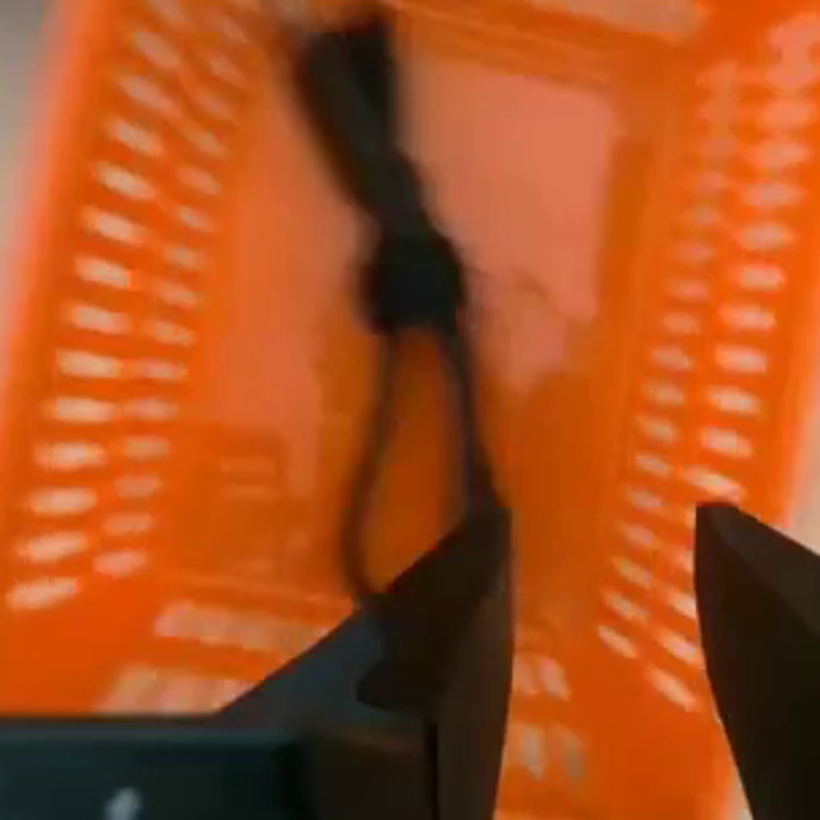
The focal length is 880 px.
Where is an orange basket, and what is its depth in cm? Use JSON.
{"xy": [635, 36], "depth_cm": 18.3}
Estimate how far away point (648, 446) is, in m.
0.178
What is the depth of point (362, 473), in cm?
17.7
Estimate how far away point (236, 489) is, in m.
0.175
